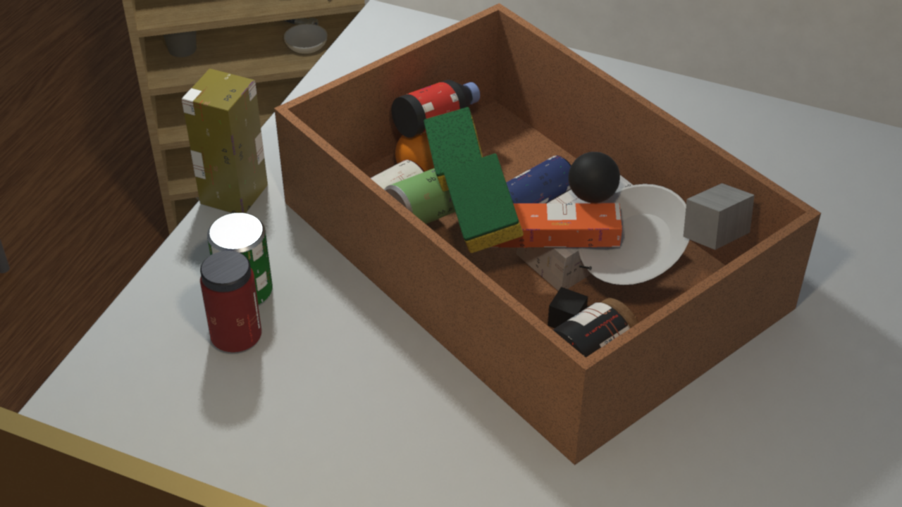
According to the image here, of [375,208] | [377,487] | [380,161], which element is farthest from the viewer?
[380,161]

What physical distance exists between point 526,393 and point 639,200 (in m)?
0.326

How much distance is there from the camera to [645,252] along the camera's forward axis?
1676mm

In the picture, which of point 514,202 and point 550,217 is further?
point 514,202

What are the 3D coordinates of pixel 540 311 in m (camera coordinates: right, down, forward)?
(0.118, 0.076, 1.710)

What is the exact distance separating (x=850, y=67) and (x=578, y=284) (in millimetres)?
578

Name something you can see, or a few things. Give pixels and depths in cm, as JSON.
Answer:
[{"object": "bottle", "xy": [430, 105], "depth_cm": 181.7}, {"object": "sponge", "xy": [452, 141], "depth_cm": 172.7}]

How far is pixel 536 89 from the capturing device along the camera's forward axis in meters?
1.936

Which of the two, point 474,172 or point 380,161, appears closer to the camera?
point 474,172

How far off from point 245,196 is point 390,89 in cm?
25.4

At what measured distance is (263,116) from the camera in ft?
9.749

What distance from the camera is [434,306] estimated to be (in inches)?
64.49

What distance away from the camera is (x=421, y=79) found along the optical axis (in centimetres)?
189.5

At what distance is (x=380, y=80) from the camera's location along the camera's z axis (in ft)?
6.027

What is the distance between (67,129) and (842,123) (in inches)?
85.28

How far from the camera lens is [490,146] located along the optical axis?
195.6 centimetres

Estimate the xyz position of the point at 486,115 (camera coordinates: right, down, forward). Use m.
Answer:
(0.055, -0.212, 2.009)

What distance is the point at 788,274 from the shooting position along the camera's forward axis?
64.58 inches
